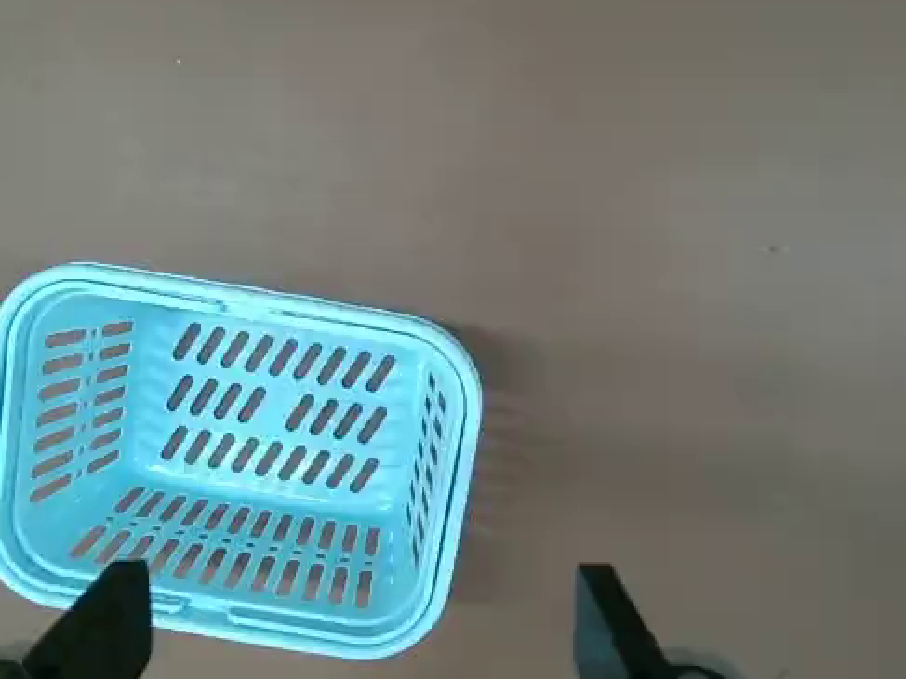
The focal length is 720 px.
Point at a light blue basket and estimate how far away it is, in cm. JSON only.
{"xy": [263, 443], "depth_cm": 65.1}
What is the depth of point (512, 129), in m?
0.613
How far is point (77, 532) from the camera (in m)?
0.542
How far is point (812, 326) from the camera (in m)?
0.627
